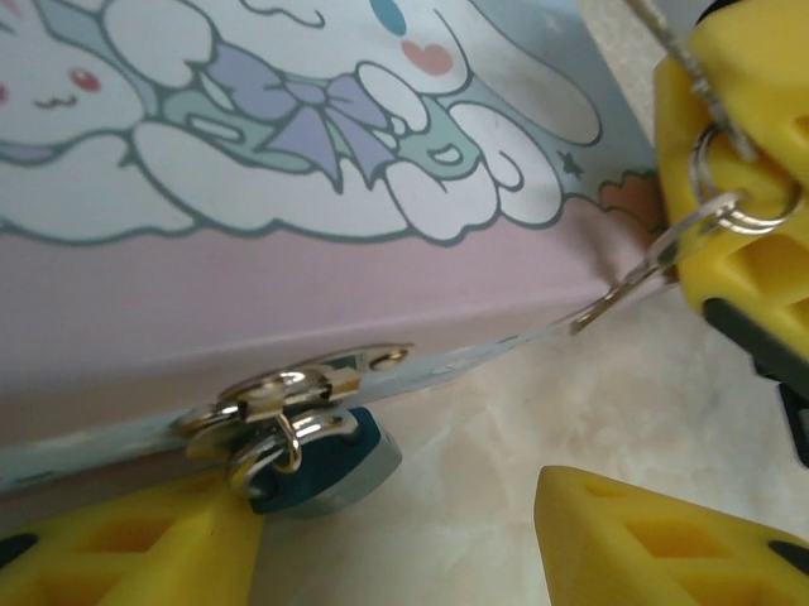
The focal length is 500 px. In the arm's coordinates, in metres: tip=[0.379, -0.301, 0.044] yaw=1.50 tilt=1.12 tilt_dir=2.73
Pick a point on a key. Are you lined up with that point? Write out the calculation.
Key: pixel (626, 288)
Where the gripper would land, going straight down: (331, 509)
Offset right in the image ≈ 0.009 m
Offset up in the image ≈ 0.024 m
Image right, in the arm's axes = (cos(yaw), sin(yaw)) = (cos(1.50), sin(1.50)) = (0.071, 0.997)
Image up, in the arm's axes = (-sin(yaw), cos(yaw)) = (-0.997, 0.071)
Move = offset right × image right + offset up × image up = 0.009 × (0.071, 0.997) + 0.024 × (-0.997, 0.071) = (-0.023, 0.011) m
New position = tip + move = (0.379, -0.301) + (-0.023, 0.011) = (0.356, -0.290) m
Length of the move = √((-0.023)² + 0.011²) = 0.025 m
Lined up (within 0.02 m)? 0.025 ≥ 0.02, so no
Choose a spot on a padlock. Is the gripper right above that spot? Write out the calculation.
Padlock: pixel (336, 461)
Where the gripper would land, going straight down: (331, 509)
Offset right in the image ≈ -0.015 m
Offset up in the image ≈ 0.003 m
Image right, in the arm's axes = (cos(yaw), sin(yaw)) = (cos(1.50), sin(1.50)) = (0.071, 0.997)
Image up, in the arm's axes = (-sin(yaw), cos(yaw)) = (-0.997, 0.071)
Move = offset right × image right + offset up × image up = -0.015 × (0.071, 0.997) + 0.003 × (-0.997, 0.071) = (-0.004, -0.015) m
New position = tip + move = (0.379, -0.301) + (-0.004, -0.015) = (0.375, -0.316) m
Length of the move = √((-0.004)² + (-0.015)²) = 0.016 m
Lined up (within 0.02 m)? 0.016 < 0.02, so yes
